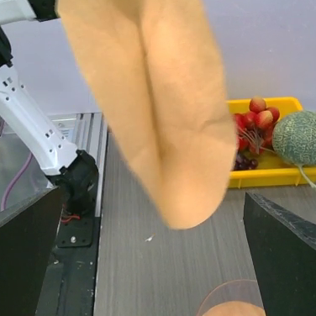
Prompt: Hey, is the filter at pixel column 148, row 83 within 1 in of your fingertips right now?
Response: No

